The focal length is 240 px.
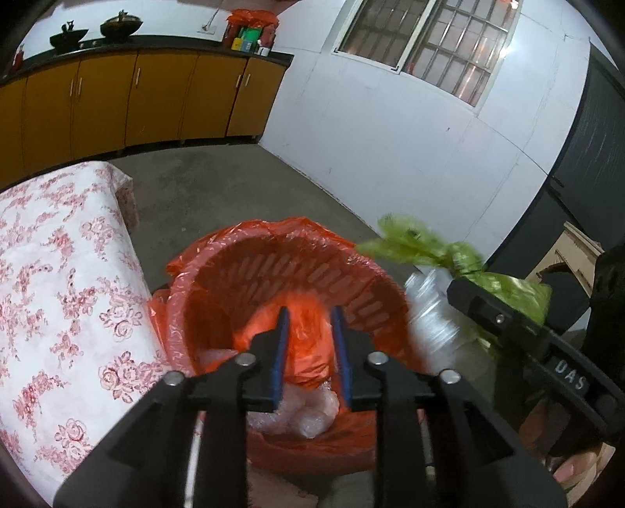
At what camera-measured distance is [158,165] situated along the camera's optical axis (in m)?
1.183

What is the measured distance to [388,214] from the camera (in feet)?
4.587

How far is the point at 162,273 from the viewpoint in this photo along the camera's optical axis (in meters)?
0.734

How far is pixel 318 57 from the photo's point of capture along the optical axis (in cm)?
130.7

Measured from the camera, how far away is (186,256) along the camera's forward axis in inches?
8.74

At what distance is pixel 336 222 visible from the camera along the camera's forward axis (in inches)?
55.02

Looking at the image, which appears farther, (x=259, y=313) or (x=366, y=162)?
(x=366, y=162)

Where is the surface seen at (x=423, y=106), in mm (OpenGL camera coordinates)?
(625, 831, -1037)

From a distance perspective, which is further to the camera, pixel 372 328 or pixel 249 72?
pixel 249 72

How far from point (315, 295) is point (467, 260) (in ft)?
0.821

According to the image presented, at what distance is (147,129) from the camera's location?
113.0 centimetres

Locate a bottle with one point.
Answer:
(430, 309)

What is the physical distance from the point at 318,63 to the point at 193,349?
6.162 ft

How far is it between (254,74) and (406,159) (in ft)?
4.126

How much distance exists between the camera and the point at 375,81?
3.771 feet

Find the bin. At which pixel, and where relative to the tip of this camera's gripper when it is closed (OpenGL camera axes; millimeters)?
(219, 266), offset (-96, 24, -109)

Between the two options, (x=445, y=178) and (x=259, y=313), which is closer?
(x=259, y=313)

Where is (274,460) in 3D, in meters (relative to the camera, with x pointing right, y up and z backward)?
(-0.024, -0.133, -0.112)

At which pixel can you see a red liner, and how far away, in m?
(274,231), 0.292 m

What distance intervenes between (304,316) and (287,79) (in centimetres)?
190.6
